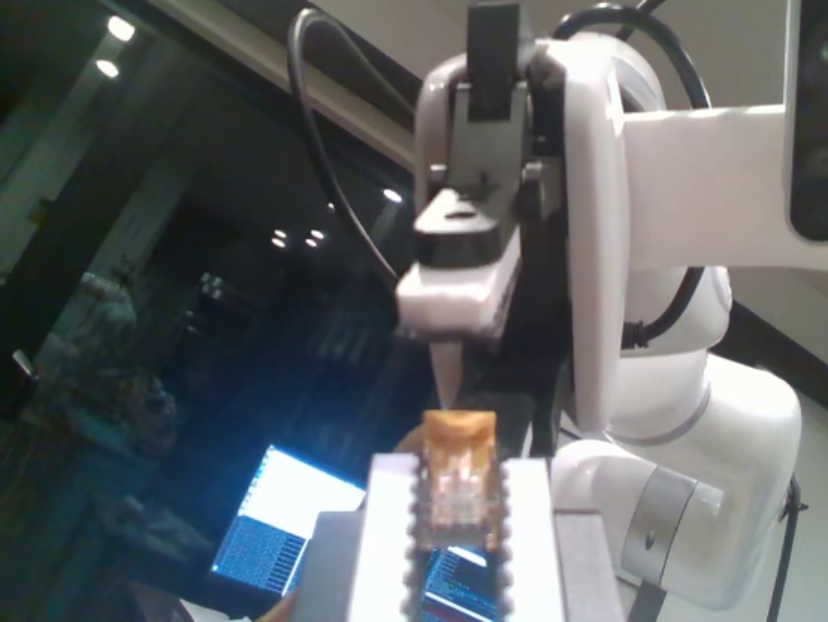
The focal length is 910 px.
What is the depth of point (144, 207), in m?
2.937
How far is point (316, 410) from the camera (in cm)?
310.5
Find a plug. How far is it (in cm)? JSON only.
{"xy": [458, 474], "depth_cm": 12.4}
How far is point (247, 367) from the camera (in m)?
3.030
